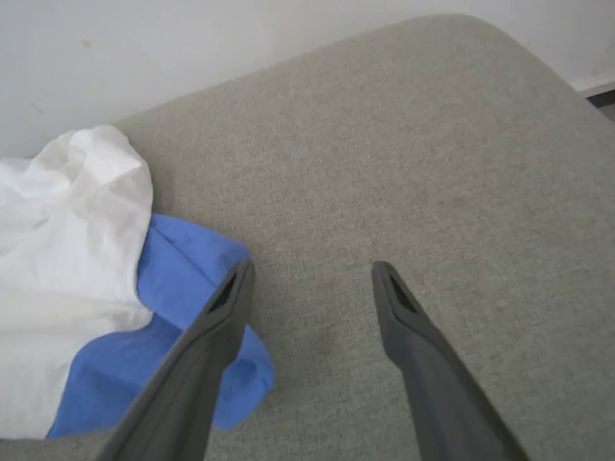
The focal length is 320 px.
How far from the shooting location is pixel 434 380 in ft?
0.221

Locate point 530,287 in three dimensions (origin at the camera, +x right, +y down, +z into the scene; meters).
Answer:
(0.115, 0.029, 0.160)

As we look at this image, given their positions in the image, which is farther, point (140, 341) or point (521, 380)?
point (140, 341)

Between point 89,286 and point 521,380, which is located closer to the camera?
point 521,380

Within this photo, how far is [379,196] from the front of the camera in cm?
20.4

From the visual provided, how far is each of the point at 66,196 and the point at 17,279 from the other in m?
0.065

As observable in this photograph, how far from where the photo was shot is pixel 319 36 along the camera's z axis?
42.6 cm

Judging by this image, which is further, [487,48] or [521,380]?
[487,48]

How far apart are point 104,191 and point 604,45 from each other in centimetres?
78.3

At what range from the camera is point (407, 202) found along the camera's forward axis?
7.77 inches

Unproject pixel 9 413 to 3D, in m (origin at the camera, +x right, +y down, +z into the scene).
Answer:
(-0.154, 0.095, 0.159)

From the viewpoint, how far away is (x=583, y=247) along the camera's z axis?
0.548ft

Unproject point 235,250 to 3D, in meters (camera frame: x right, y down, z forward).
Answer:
(-0.042, 0.011, 0.186)

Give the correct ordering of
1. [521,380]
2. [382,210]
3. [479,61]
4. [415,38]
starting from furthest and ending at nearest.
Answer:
[415,38]
[479,61]
[382,210]
[521,380]

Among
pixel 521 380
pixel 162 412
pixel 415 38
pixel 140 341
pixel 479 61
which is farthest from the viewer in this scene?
pixel 415 38

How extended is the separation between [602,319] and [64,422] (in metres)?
0.267

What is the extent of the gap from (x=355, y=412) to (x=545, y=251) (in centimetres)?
13.2

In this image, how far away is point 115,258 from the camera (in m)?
0.184

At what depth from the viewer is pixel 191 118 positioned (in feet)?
1.001

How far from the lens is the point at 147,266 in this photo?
0.188 m

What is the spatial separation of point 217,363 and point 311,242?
0.123 m

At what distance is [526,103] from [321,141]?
0.515 ft

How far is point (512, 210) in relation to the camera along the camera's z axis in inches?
7.23
